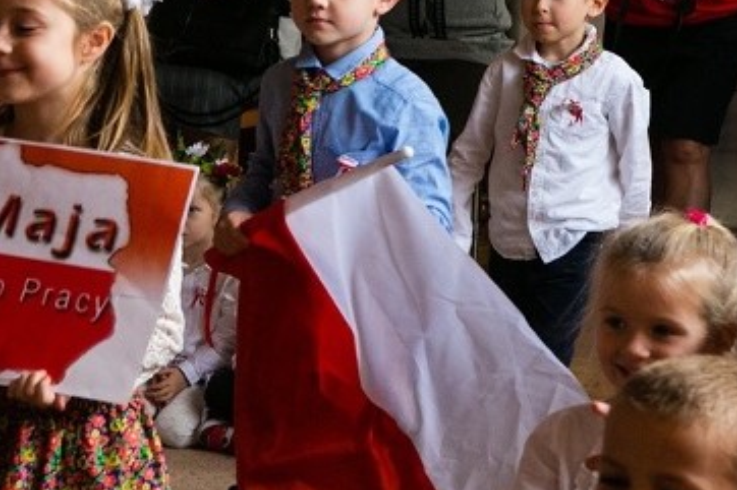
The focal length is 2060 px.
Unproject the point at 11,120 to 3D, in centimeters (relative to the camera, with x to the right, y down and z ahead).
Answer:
(-49, -17, 280)

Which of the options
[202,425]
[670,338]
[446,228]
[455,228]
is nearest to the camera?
[670,338]

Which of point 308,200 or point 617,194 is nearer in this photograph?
point 308,200

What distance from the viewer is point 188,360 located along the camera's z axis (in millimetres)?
4912

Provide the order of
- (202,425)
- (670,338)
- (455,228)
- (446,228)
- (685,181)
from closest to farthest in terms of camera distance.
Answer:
(670,338)
(446,228)
(455,228)
(202,425)
(685,181)

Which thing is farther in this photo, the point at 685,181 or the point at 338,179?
the point at 685,181

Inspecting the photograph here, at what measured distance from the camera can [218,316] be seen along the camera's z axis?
16.4 feet

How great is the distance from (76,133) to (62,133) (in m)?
0.02

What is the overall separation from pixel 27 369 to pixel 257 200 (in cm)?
103

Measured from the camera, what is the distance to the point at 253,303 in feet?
9.52

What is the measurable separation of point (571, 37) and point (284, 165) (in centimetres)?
99

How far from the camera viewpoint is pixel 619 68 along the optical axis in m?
4.25

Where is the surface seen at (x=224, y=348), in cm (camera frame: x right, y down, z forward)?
(-35, 25, 500)

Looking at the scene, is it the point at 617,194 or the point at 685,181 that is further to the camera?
the point at 685,181

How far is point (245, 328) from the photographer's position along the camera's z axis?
115 inches

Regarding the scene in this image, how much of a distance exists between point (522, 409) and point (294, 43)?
4158mm

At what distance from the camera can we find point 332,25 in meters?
3.37

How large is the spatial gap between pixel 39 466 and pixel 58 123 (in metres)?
0.46

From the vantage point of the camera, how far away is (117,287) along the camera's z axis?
2537mm

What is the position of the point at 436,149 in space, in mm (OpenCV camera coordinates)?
(110, -155, 3365)

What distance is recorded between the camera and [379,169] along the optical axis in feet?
9.13

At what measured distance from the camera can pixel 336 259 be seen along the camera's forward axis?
2.82 meters

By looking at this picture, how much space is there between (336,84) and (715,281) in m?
1.05
